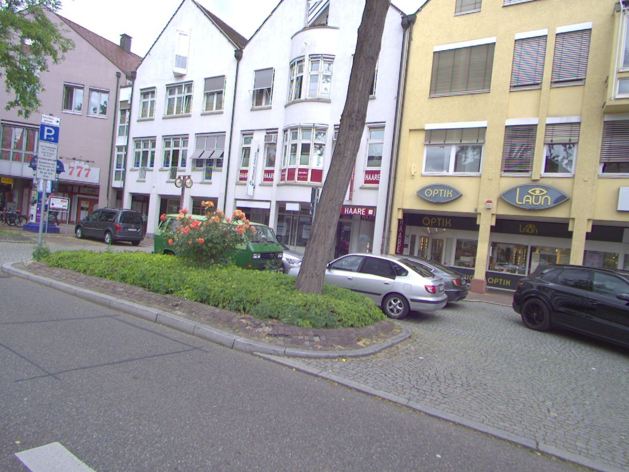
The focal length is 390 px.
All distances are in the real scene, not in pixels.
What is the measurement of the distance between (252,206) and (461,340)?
16373mm

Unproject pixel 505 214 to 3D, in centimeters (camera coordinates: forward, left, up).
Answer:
(1560, -769, 83)

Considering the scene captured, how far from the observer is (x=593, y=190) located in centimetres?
1408

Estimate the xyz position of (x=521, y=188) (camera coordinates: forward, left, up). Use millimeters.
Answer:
(15208, -8079, 1759)

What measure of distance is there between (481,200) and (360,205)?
17.9 feet

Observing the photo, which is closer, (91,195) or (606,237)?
(606,237)

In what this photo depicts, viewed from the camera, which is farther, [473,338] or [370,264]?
[370,264]

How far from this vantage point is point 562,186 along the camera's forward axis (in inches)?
578

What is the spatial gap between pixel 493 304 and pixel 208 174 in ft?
58.2

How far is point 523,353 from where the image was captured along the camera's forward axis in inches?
289

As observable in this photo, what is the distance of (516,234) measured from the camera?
57.3ft

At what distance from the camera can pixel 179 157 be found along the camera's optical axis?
25.9m

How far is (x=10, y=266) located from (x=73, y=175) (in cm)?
2520

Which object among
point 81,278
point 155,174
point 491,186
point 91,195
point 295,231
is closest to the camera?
point 81,278

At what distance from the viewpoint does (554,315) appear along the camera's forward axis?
29.9 ft

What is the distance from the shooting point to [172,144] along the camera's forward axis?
26355 mm

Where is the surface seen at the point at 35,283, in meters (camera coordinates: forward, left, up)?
(8.11, 5.85, -0.97)

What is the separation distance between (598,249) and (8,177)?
42.7 meters

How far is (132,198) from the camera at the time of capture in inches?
1128

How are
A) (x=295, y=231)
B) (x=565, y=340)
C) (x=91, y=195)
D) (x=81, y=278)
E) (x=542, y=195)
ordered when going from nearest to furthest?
(x=81, y=278) → (x=565, y=340) → (x=542, y=195) → (x=295, y=231) → (x=91, y=195)

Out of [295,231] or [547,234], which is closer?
[547,234]

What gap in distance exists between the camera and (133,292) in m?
7.10

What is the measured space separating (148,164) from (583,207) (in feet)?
84.3
